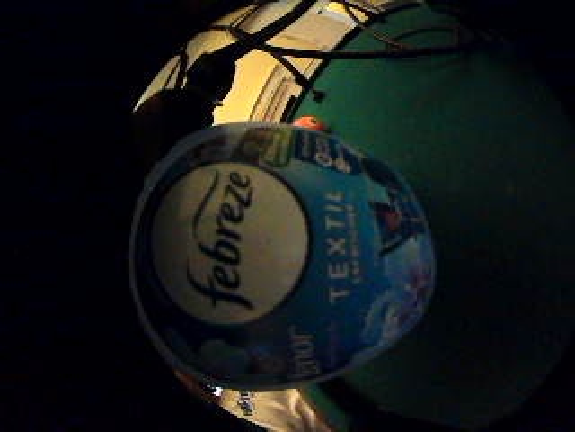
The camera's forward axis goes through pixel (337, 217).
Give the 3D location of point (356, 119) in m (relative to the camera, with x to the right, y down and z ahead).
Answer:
(0.025, -0.129, 0.164)

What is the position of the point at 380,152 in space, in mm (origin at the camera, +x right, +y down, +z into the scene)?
(39, -61, 124)

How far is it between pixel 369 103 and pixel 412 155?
0.110m

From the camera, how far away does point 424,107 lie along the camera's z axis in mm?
79

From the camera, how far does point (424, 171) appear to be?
0.084 metres

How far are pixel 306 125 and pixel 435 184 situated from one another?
198 mm

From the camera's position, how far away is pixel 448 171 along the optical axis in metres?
0.068

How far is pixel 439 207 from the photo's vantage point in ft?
0.242

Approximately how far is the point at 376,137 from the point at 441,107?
0.072 m

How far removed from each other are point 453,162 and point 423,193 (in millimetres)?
29

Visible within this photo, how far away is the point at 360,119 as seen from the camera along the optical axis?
0.158m

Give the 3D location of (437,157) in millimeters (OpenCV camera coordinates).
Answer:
(64, -39, 75)

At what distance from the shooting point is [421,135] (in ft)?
0.280

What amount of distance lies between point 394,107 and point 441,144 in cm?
7.1

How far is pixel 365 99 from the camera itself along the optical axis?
0.151 m

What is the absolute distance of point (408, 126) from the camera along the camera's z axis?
95 mm

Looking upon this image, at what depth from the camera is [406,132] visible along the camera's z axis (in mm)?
97
